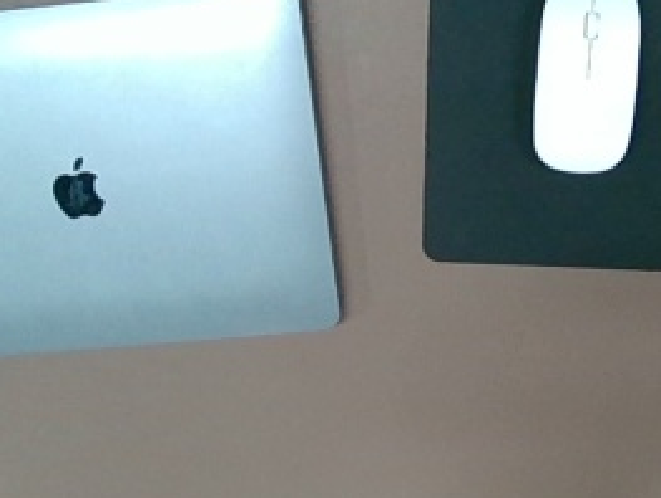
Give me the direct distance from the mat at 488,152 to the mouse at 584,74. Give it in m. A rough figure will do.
0.08
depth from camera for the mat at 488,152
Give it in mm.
590
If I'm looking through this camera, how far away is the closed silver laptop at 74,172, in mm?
625
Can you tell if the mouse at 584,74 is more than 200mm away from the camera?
Yes
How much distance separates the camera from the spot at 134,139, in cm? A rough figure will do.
61
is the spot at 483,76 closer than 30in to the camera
Yes
